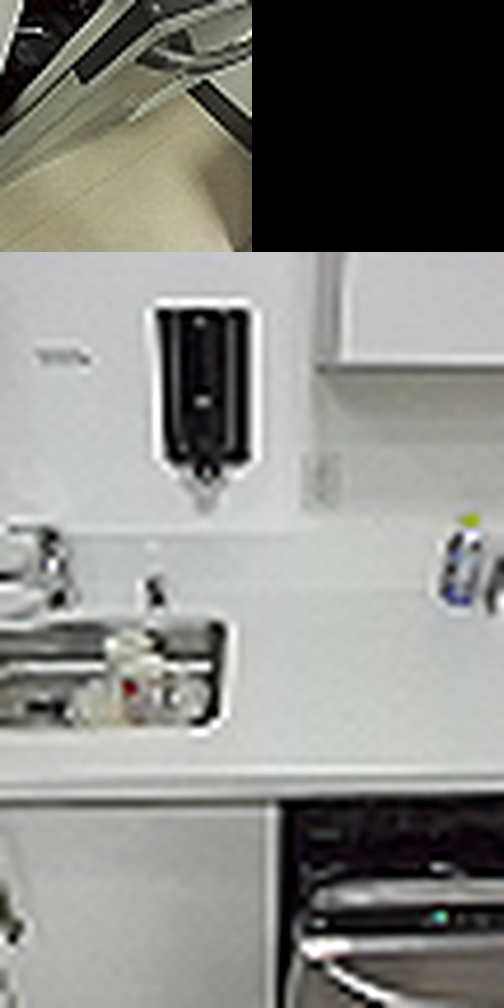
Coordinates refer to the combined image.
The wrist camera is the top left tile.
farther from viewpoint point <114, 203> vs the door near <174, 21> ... Point <114, 203>
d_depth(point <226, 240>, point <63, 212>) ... 20.5cm
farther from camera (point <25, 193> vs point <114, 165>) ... Point <114, 165>
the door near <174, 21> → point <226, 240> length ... 108.1cm
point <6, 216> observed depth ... 110.0cm
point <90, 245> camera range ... 116.2cm
